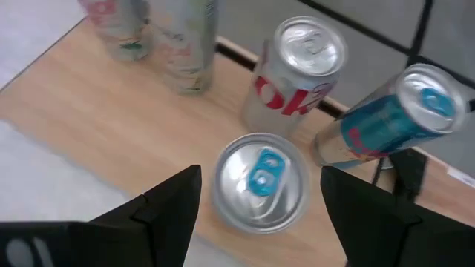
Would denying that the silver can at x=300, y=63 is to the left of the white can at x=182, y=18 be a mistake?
no

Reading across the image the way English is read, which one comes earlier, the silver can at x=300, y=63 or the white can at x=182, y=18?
the white can

